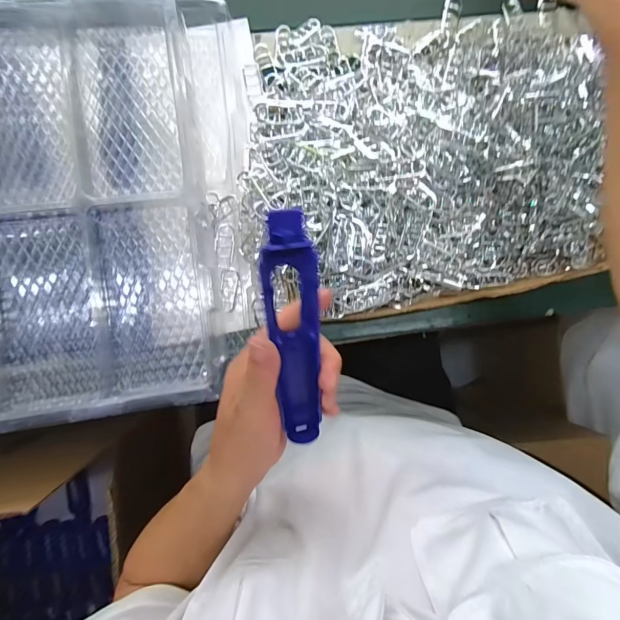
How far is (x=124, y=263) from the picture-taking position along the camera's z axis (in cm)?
39.7

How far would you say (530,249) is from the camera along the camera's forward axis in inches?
17.55

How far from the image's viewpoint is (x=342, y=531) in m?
0.330

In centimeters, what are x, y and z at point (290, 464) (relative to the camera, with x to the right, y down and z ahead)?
(-2.1, 17.1, 41.8)

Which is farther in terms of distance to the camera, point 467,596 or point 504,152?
point 504,152

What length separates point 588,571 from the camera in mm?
214

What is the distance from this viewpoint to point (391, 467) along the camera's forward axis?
0.378 m

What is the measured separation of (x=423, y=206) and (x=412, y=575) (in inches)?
12.86

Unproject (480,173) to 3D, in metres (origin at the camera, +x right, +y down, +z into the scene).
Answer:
(0.184, -0.147, 0.402)

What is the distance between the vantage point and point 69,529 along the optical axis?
71.5cm

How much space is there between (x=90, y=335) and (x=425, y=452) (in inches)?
14.76

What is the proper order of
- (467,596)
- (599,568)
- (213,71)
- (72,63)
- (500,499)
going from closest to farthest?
(599,568) < (467,596) < (500,499) < (72,63) < (213,71)

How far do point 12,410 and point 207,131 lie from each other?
14.49 inches

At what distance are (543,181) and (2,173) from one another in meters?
0.587

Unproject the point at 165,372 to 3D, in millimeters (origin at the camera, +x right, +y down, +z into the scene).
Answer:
(-154, 67, 401)

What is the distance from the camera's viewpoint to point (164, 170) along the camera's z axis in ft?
1.323

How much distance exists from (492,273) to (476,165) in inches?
4.98

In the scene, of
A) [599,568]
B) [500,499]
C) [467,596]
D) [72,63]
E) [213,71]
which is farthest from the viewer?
[213,71]

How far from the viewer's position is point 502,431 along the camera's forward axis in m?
0.859

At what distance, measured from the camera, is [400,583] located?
0.883 ft

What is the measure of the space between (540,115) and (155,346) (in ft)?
1.580

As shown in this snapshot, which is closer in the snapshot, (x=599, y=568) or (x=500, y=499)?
(x=599, y=568)

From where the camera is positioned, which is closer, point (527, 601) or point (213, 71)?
point (527, 601)
